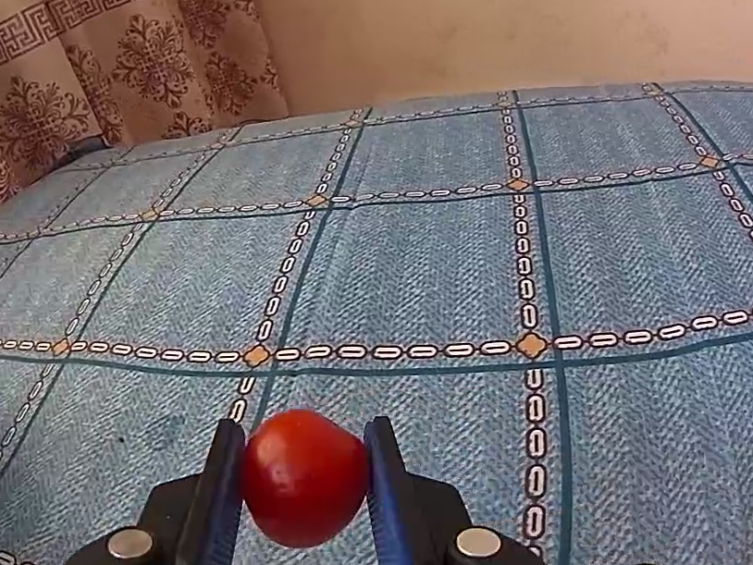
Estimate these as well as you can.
Please check if the larger red fruit near (306,474)'s width goes beyond 3.8 cm. Return JSON. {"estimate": false}
Camera-to-larger red fruit near (306,474) range? In centimeters, please. Return JSON. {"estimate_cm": 10.5}
Depth of the blue checked bedspread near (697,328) from the viewer? In centimeters, please. Return JSON. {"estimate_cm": 19.7}
How far is the blue checked bedspread near (697,328) from the larger red fruit near (306,474)? In centimeters, please. Return JSON. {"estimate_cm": 18.8}
